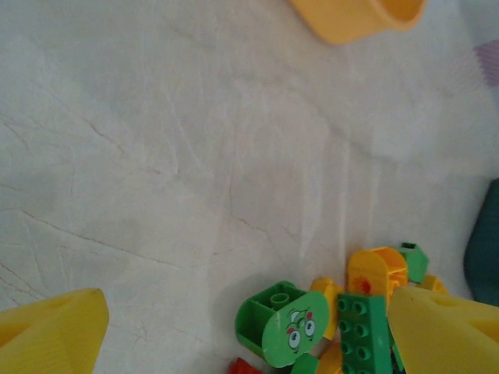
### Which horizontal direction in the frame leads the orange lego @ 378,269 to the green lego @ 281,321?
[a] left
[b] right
[a]

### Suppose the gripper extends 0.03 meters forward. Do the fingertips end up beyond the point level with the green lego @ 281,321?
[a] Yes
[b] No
[b]

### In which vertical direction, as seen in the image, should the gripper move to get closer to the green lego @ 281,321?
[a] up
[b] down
[b]

